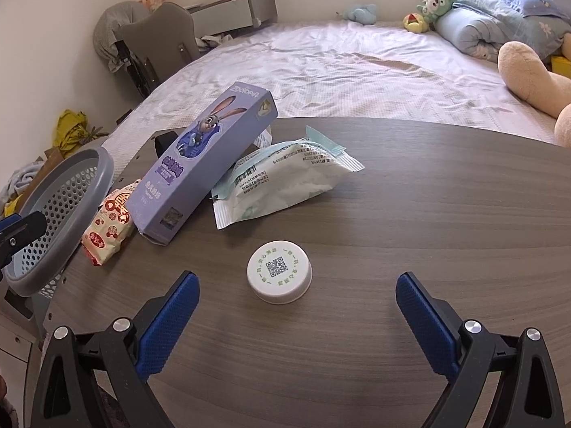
Given the location of the white round cap at (279,270), the move that brings the plastic-wrapped packet at (277,177) there in camera terms is 0.3 cm right, 5.7 cm down and 2.7 cm back.
Since the purple rabbit-print box at (187,171) won't move, the white round cap at (279,270) must go to the left in the image to meet it.
Which way the red-and-cream snack wrapper moves to reach the white round cap at (279,270), left or right in the image: right.
Vertical direction of the white round cap at (279,270) from the purple rabbit-print box at (187,171) in the frame: down
